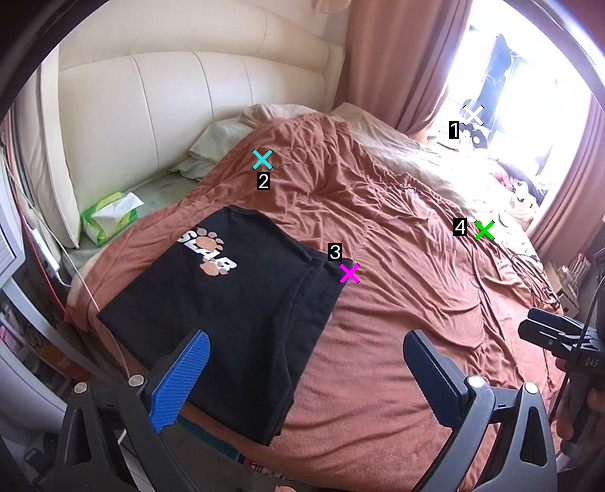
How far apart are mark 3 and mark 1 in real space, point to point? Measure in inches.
81.7
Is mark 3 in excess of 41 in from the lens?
Nope.
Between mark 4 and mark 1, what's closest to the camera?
mark 4
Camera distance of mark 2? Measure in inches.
24.0
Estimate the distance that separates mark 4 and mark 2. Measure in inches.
38.5
